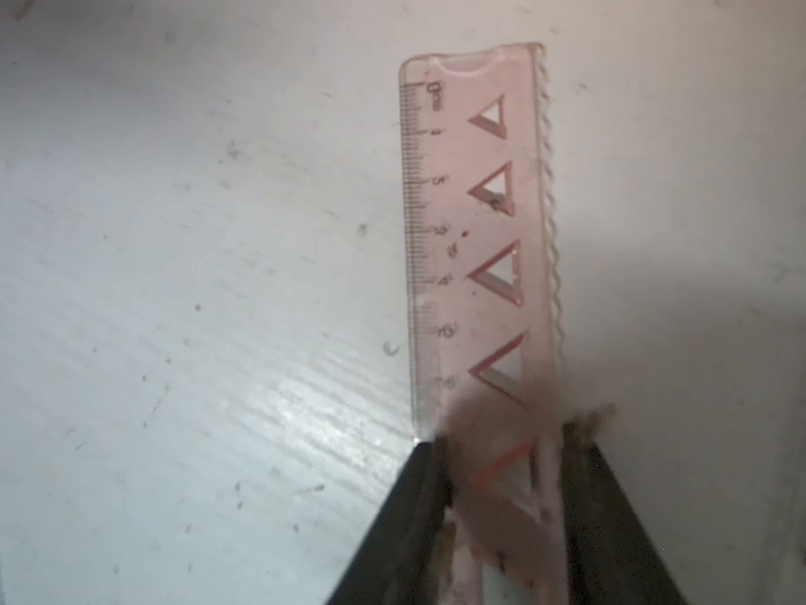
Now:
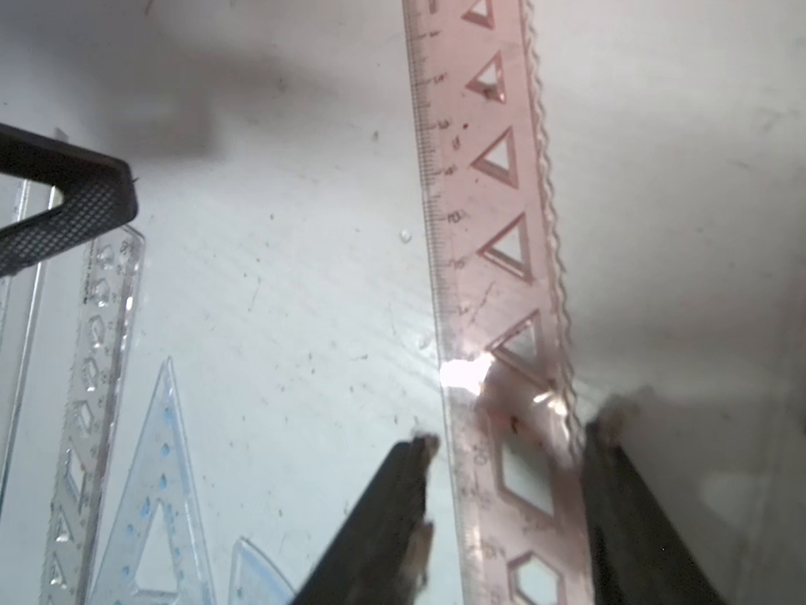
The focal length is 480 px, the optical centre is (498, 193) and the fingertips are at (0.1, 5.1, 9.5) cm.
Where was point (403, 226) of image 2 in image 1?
[388, 336]
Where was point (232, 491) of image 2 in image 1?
out of view
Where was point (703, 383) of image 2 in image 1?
[714, 518]
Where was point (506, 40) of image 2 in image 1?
[518, 152]
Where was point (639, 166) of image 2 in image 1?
[654, 299]
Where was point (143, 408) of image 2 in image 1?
out of view
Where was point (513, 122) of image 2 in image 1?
[522, 237]
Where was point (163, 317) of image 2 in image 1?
out of view
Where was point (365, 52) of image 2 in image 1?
[357, 134]
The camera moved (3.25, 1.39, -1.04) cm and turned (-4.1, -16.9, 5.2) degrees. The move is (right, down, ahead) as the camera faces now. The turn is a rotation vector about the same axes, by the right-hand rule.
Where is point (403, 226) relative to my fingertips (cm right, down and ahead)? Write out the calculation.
In image 1: (388, 336)
Lens distortion: small
Without the rotation = (388, 336) rotated by (4.1, 16.9, -5.2) degrees = (543, 299)
Parallax in x = 543 − 403 = 140 px
Pixels from centre = 543 − 498 = 45 px
Depth = (focal length × move right − pixels from centre × move ahead) / parallax = (480 × 3.25 − 45 × (-1.04)) / 140 = (1560 − (-46.8)) / 140 = 1606.8 / 140 = 11.5 cm
Right of the camera = (x − centre x) × depth / focal length = (403 − 498) × 11.5 / 480 = -2.3 cm
Down from the camera = (y − centre y) × depth / focal length = (226 − 193) × 11.5 / 480 = 0.8 cm
Offset = (right, down, depth) − fingertips = (-2.3, 0.8, 11.5) − (0.1, 5.1, 9.5) = (-2.4, -4.3, 2.0) cm
Between the fingers? no
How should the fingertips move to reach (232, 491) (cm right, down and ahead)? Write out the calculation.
In image 1: out of view, so can't triangulate
Estimated depth ≈ 14.5 cm
Right of the camera ≈ -8.1 cm
Down from the camera ≈ 8.4 cm
Offset = (right, down, depth) − fingertips = (-8.1, 8.4, 14.5) − (0.1, 5.1, 9.5) = (-8.2, 3.3, 5.0) cm
Between the fingers? no
